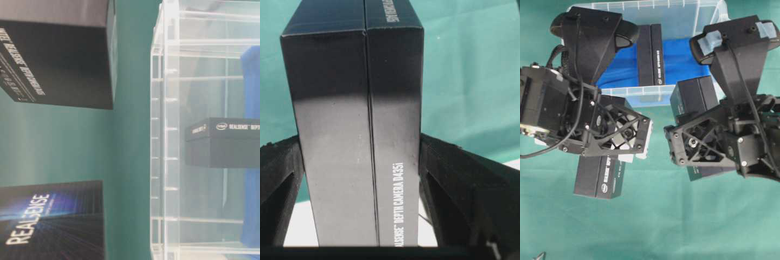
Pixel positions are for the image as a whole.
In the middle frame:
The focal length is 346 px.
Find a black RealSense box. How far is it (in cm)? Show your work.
Position in the image: (357, 136)
Edges: (296, 123), (420, 123)
Size in the image = 420 − 296 = 124 px
Physical size ≈ 5.1 cm
Depth = focal length × physical size ÷ size in the image = 346 × 5.1 ÷ 124 = 14.2 cm
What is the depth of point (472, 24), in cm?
43.8
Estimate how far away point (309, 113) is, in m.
0.139
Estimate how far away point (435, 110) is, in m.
0.490
